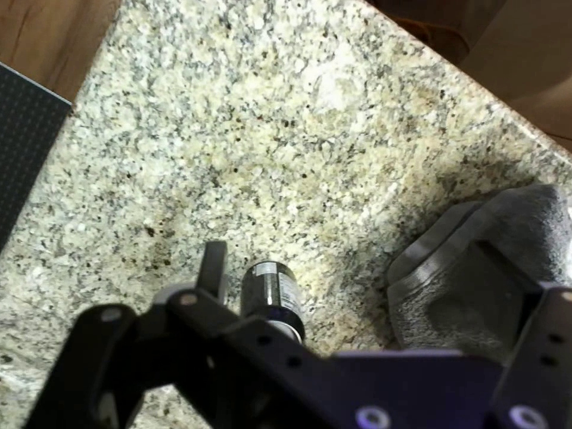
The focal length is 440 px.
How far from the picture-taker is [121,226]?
48.5 cm

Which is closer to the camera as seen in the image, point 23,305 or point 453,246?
point 453,246

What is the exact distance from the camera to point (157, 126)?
1.481 feet

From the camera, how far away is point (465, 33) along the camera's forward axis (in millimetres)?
1254

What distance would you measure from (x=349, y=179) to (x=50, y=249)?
0.348 meters

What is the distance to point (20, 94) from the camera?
1241mm

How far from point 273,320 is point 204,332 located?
301mm

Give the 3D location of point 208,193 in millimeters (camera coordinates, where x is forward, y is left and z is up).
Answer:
(479, 86, 23)

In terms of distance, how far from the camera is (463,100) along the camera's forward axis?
46.4 centimetres

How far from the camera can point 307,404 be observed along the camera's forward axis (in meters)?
0.072

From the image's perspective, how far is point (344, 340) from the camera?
1.813 feet

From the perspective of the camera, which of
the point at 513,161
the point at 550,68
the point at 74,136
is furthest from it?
the point at 550,68

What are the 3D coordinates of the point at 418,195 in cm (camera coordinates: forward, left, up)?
(49.5, -14.7, 2.1)

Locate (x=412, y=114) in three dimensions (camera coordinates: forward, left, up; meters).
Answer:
(0.465, -0.132, 0.105)

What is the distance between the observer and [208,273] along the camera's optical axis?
13.2 centimetres

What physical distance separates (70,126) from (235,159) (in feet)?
0.575

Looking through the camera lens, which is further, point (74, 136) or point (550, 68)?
point (550, 68)

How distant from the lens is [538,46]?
2.945 ft

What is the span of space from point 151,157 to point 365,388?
16.82 inches

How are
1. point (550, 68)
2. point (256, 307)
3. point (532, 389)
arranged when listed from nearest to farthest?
point (532, 389)
point (256, 307)
point (550, 68)

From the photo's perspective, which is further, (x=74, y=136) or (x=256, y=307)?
(x=74, y=136)

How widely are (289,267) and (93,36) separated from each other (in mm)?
1067

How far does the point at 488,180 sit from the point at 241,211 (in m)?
0.276
